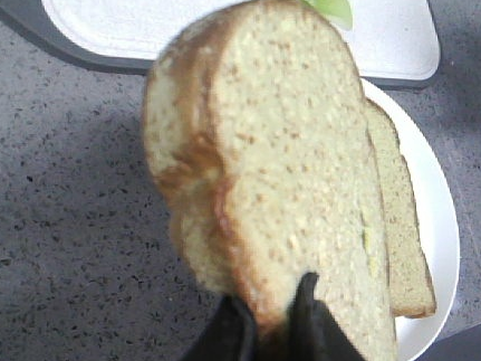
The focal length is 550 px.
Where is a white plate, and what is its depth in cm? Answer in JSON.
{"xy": [417, 333], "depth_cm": 33.4}
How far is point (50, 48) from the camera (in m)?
0.258
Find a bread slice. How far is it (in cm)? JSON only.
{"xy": [413, 298], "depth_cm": 32.8}
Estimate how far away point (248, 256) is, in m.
0.109
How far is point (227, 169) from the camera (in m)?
0.108
